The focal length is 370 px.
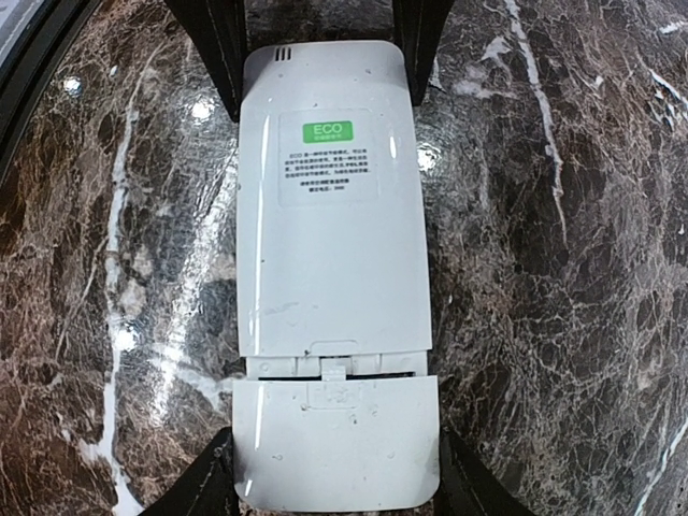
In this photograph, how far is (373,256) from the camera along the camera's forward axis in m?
0.101

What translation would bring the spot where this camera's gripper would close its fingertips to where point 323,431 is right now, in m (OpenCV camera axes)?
(-0.003, -0.008, -0.008)

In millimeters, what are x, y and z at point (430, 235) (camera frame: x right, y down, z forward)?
(32, -8, 120)

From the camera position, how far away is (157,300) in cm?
11.7

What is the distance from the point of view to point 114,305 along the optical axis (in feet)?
0.382

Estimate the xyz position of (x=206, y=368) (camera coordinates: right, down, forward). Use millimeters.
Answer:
(-42, 36, 114)

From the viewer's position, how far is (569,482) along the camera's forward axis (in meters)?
0.106

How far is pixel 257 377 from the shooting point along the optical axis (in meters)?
0.096

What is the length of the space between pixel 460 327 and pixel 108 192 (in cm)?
13.8

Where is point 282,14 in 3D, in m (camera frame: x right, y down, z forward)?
(-0.022, -0.105, 0.133)

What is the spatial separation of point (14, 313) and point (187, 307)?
0.088 meters

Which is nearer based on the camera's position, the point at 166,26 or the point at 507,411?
the point at 507,411

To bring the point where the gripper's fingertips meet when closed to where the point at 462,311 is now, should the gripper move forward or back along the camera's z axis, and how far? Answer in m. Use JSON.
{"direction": "forward", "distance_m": 0.022}

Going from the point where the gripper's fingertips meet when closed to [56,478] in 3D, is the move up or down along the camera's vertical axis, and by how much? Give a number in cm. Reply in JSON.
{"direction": "down", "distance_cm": 4.1}

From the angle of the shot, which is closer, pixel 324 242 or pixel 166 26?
pixel 324 242

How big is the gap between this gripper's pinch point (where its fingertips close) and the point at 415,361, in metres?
0.033

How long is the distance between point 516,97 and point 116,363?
18.5 centimetres

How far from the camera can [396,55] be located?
110 millimetres

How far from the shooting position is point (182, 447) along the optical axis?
11.0cm

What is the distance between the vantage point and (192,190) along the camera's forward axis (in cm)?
12.2

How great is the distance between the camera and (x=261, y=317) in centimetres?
9.8

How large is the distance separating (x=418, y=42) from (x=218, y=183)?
0.080m

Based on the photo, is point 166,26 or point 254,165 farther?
point 166,26

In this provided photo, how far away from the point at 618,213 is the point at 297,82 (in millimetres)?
136

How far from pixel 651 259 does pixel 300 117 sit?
15.4 cm
